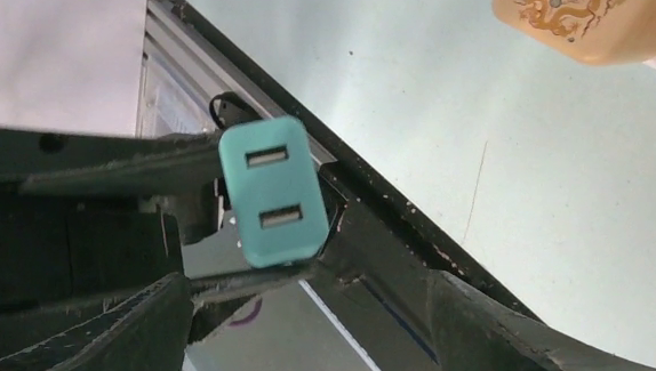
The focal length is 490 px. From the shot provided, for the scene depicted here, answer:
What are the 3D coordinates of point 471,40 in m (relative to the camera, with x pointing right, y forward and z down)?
(0.090, 0.321, -0.091)

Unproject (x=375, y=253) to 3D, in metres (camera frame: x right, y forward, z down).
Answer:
(0.039, 0.413, 0.058)

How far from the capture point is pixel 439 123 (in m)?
0.349

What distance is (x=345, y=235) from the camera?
43.4cm

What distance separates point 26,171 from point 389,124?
0.884 ft

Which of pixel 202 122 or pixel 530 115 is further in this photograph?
pixel 202 122

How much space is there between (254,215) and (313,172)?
21 mm

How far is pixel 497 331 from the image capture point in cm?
9.5

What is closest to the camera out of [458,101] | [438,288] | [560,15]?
[438,288]

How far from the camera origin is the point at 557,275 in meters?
0.303

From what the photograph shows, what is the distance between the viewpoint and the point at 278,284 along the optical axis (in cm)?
16.4

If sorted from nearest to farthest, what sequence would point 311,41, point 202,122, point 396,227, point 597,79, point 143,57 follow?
point 597,79 < point 396,227 < point 311,41 < point 202,122 < point 143,57

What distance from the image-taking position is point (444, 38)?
33.5 centimetres

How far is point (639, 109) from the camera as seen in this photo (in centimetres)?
25.8

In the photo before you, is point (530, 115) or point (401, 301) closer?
point (530, 115)

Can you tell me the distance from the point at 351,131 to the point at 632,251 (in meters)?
0.219

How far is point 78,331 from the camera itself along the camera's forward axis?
9.1 centimetres

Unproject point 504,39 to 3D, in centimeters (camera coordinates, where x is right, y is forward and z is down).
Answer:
(10.5, 30.5, -8.7)

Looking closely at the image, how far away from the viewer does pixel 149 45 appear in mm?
658

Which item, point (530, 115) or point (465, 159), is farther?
point (465, 159)

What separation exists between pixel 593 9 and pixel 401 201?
23.6cm

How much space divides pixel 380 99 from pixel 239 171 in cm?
25.9
